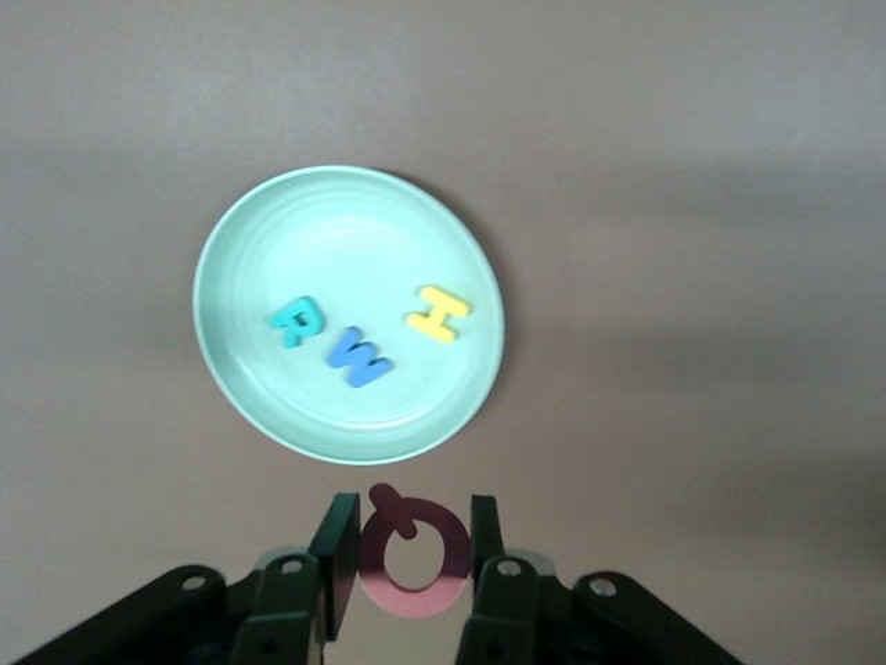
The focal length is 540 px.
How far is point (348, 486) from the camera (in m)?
0.416
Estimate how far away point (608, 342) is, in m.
0.355
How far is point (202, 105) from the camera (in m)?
0.329
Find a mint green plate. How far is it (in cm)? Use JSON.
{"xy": [349, 238], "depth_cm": 34.4}
